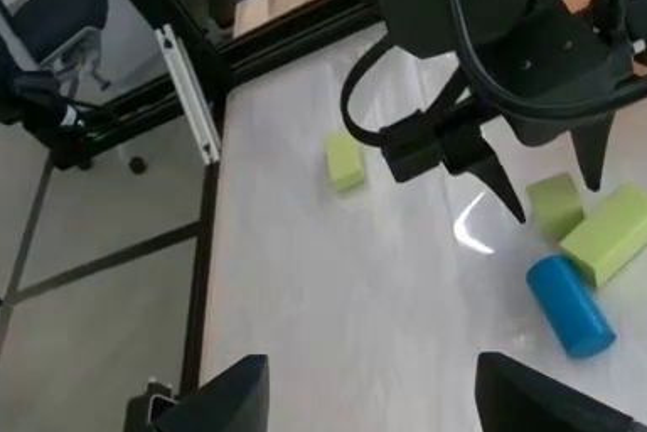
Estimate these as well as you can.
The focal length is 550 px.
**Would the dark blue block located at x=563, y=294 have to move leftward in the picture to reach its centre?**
Yes.

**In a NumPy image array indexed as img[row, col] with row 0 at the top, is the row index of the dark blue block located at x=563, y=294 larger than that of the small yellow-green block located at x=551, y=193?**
Yes.

